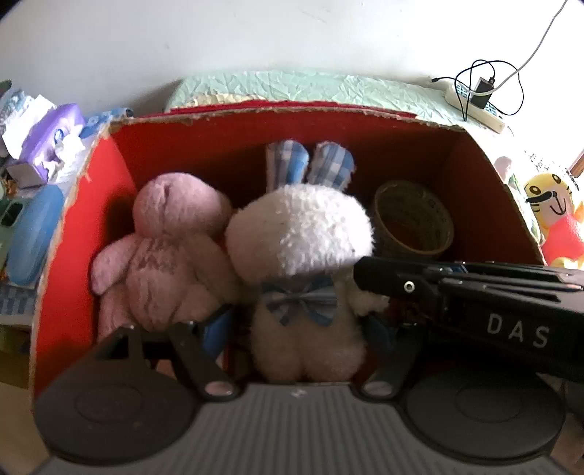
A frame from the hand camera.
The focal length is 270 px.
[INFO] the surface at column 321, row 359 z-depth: 5.1 inches
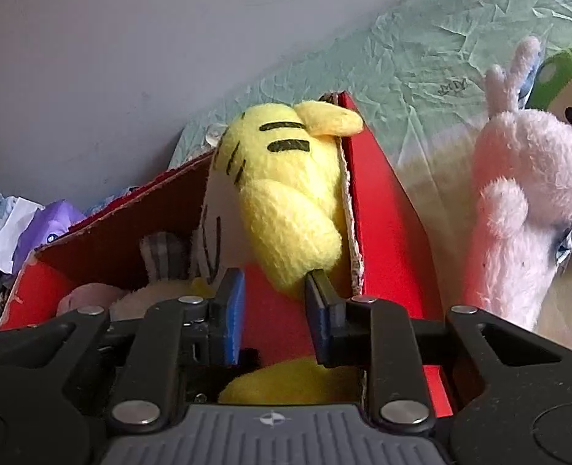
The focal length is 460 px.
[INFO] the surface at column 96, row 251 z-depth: 13.3 inches
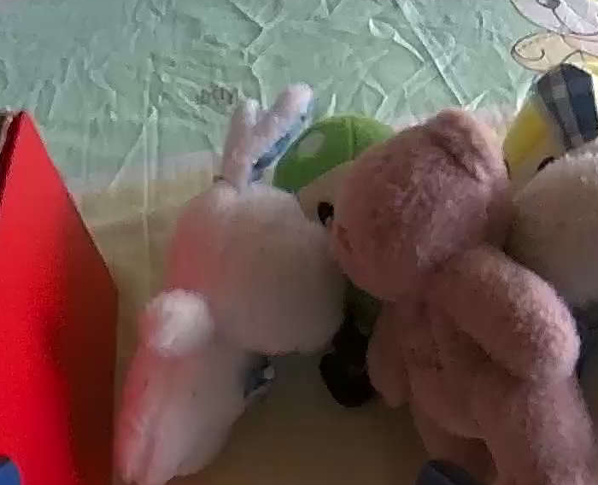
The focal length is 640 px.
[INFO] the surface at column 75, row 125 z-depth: 16.5 inches
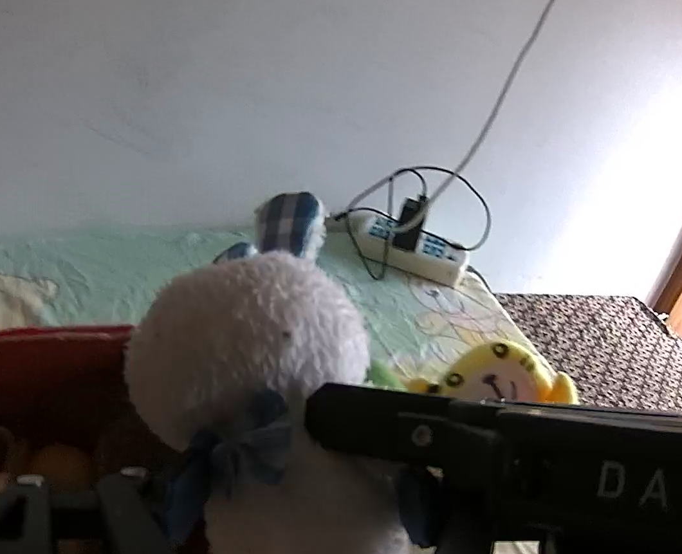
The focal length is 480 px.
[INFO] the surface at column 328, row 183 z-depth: 28.2 inches
